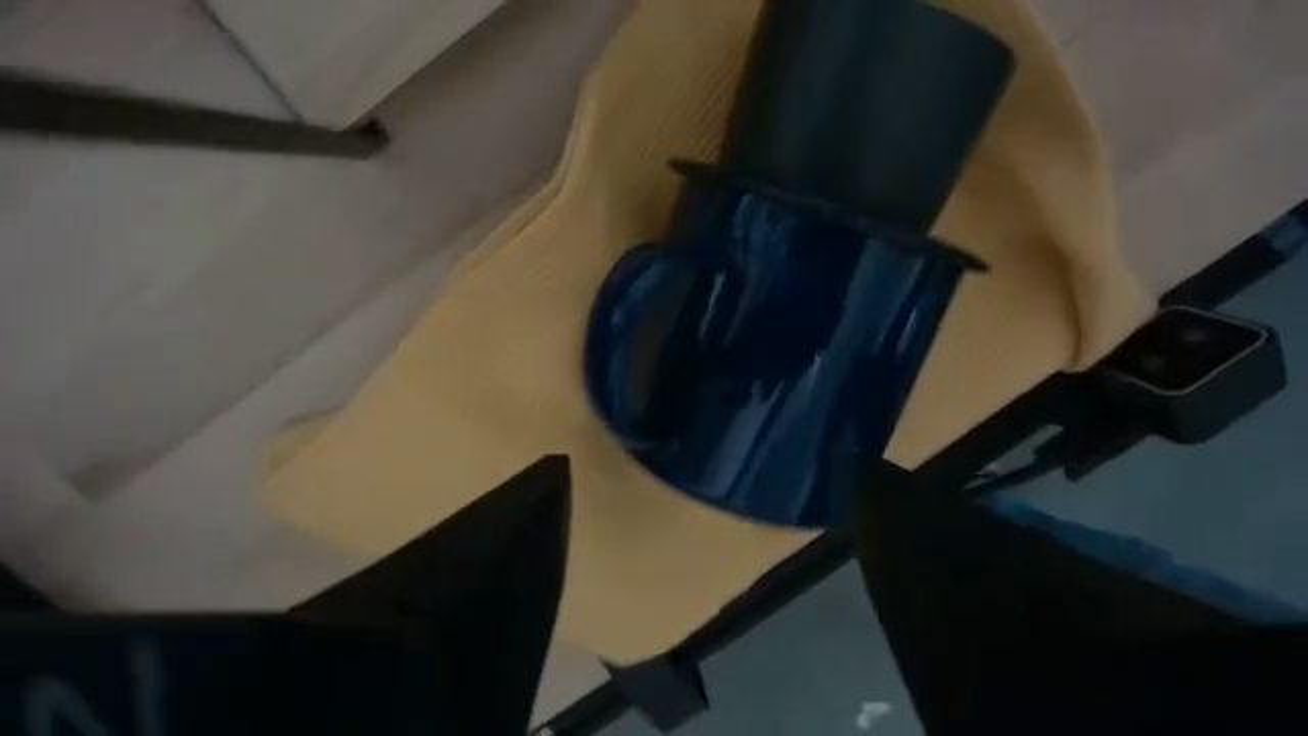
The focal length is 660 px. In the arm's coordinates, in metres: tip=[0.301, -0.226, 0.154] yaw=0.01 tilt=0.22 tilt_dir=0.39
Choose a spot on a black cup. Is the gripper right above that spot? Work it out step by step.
Black cup: pixel (869, 93)
Where the gripper would land: (632, 362)
Offset right in the image: about 0.071 m
Offset up in the image: about 0.075 m
Image right, in the arm's axes = (cos(yaw), sin(yaw)) = (cos(0.01), sin(0.01)) = (1.000, 0.010)
Image up, in the arm's axes = (-sin(yaw), cos(yaw)) = (-0.010, 1.000)
Move = offset right * image right + offset up * image up = 0.071 * (1.000, 0.010) + 0.075 * (-0.010, 1.000) = (0.070, 0.076) m
Goal = tip + move = (0.301, -0.226) + (0.070, 0.076) = (0.371, -0.150) m
Distance to move = sqrt(0.070^2 + 0.076^2) = 0.103 m
Lined up (within 0.02 m)? 0.103 >= 0.02, so no
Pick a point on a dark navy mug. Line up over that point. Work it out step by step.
Dark navy mug: pixel (787, 379)
Where the gripper would land: (632, 362)
Offset right in the image: about 0.044 m
Offset up in the image: about -0.004 m
Image right, in the arm's axes = (cos(yaw), sin(yaw)) = (cos(0.01), sin(0.01)) = (1.000, 0.010)
Image up, in the arm's axes = (-sin(yaw), cos(yaw)) = (-0.010, 1.000)
Move = offset right * image right + offset up * image up = 0.044 * (1.000, 0.010) + (-0.004) * (-0.010, 1.000) = (0.044, -0.004) m
Goal = tip + move = (0.301, -0.226) + (0.044, -0.004) = (0.345, -0.230) m
Distance to move = sqrt(0.044^2 + (-0.004)^2) = 0.044 m
Lined up already (within 0.02 m)? 0.044 >= 0.02, so no
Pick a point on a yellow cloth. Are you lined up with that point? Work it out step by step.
Yellow cloth: pixel (473, 389)
Where the gripper would land: (632, 362)
Offset right in the image: about -0.050 m
Offset up in the image: about -0.022 m
Image right, in the arm's axes = (cos(yaw), sin(yaw)) = (cos(0.01), sin(0.01)) = (1.000, 0.010)
Image up, in the arm's axes = (-sin(yaw), cos(yaw)) = (-0.010, 1.000)
Move = offset right * image right + offset up * image up = -0.050 * (1.000, 0.010) + (-0.022) * (-0.010, 1.000) = (-0.050, -0.022) m
Goal = tip + move = (0.301, -0.226) + (-0.050, -0.022) = (0.251, -0.248) m
Distance to move = sqrt((-0.050)^2 + (-0.022)^2) = 0.055 m
Lined up (within 0.02 m)? 0.055 >= 0.02, so no
